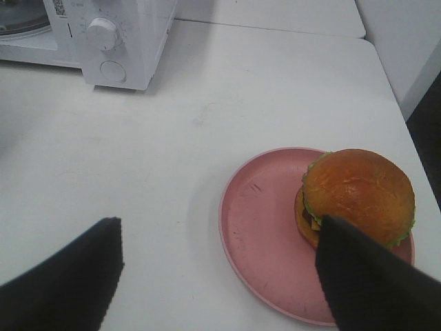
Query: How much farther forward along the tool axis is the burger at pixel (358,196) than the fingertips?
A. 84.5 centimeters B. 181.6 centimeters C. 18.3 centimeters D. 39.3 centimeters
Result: C
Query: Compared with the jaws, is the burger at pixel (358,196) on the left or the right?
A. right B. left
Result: A
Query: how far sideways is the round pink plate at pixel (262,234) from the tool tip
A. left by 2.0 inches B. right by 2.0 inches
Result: B
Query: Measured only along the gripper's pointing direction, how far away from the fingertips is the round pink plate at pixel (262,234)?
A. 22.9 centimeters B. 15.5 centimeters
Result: A
